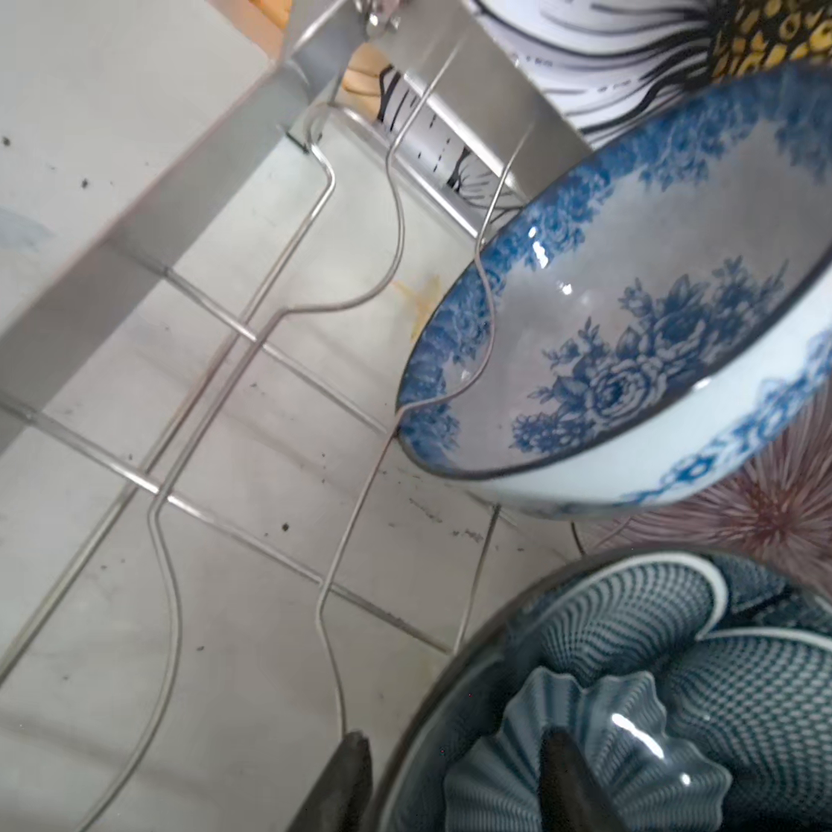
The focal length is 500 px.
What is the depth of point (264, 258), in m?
0.17
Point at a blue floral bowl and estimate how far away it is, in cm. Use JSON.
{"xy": [680, 274], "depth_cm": 13.9}
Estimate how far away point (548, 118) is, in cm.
17.6
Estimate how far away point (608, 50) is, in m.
0.20
